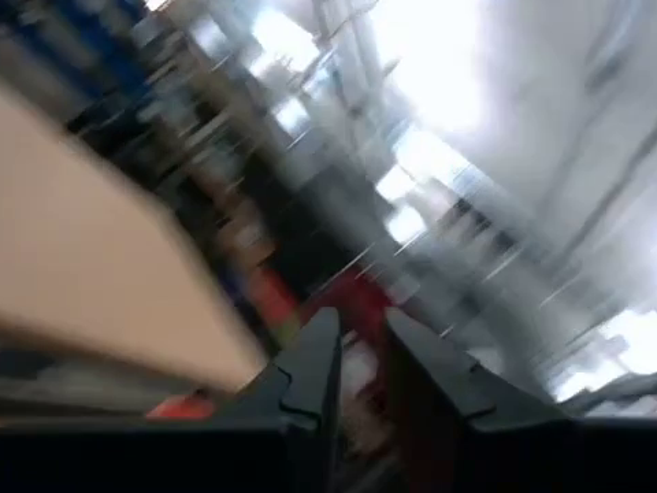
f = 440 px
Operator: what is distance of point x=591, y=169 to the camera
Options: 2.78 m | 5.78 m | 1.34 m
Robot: 2.78 m
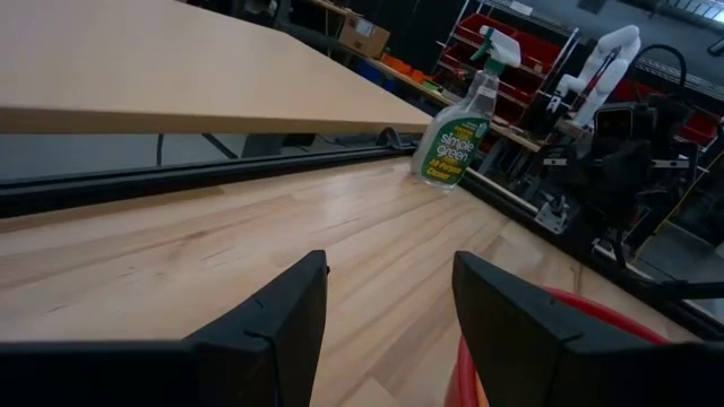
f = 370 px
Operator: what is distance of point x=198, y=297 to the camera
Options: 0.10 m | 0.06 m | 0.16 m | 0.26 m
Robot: 0.26 m
